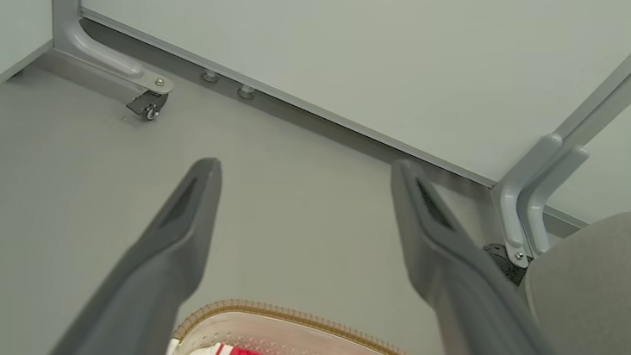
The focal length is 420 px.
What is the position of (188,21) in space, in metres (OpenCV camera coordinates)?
(-0.234, -0.289, 0.751)

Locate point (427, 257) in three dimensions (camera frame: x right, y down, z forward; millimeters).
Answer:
(22, 16, 85)

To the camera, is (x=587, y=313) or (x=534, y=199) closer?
(x=587, y=313)

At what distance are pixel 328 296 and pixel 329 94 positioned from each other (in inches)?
15.09

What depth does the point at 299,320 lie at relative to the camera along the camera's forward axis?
45.5 cm

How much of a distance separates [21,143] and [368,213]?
59.8 cm

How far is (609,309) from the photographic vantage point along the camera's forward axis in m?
0.532

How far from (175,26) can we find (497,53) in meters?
0.582

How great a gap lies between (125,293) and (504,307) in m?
0.063

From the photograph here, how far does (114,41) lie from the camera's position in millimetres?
827

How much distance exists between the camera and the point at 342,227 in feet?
2.506

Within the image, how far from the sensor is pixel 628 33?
0.684 m

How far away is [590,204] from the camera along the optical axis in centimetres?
93.1

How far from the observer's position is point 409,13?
2.299 feet

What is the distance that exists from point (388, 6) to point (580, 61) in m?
0.345

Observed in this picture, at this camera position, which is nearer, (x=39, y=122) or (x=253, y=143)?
(x=39, y=122)

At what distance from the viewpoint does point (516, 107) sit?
0.798m

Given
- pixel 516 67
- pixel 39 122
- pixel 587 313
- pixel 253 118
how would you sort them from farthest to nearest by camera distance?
pixel 253 118 → pixel 516 67 → pixel 39 122 → pixel 587 313

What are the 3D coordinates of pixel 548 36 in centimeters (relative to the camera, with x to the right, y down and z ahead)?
(39.0, -23.6, 70.4)

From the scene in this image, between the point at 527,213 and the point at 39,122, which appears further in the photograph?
the point at 527,213

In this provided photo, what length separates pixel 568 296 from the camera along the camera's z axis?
598 mm

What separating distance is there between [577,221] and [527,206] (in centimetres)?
15.3

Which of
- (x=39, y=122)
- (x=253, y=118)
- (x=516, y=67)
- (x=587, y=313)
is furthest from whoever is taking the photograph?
(x=253, y=118)
